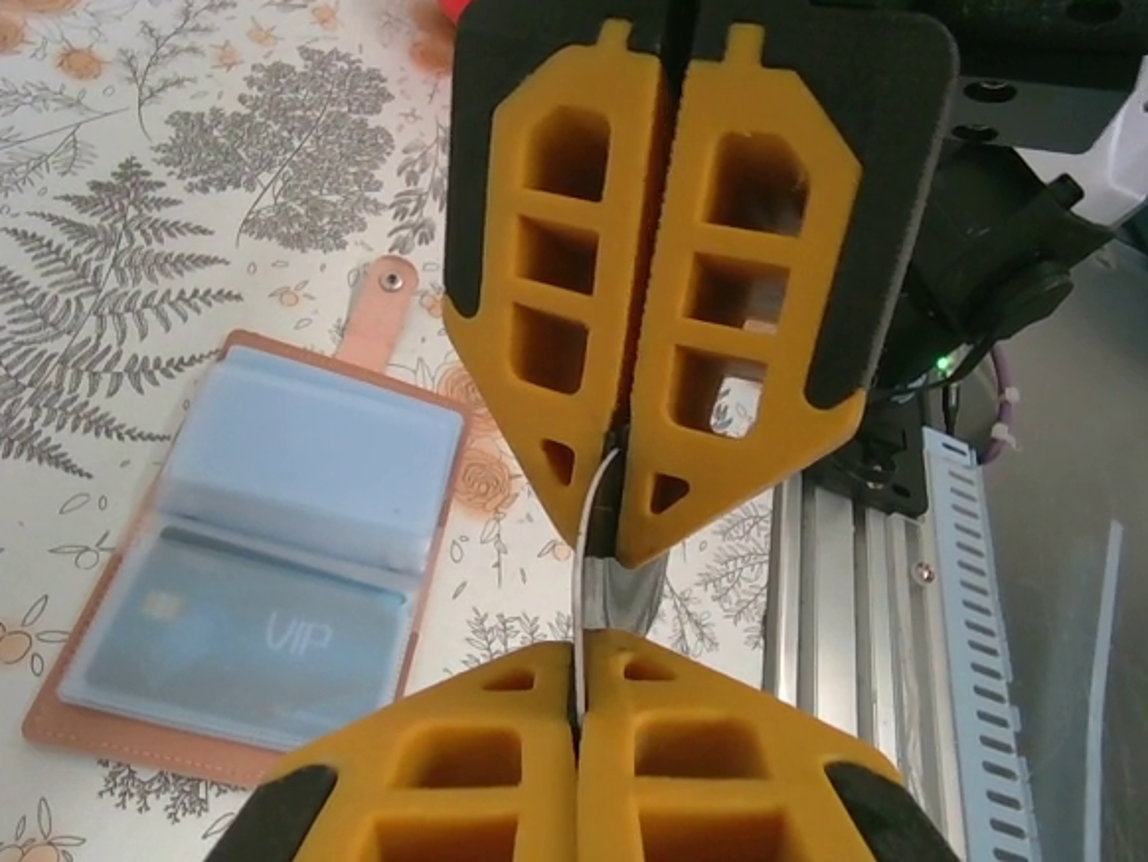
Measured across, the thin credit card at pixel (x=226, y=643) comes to 5.6 cm.
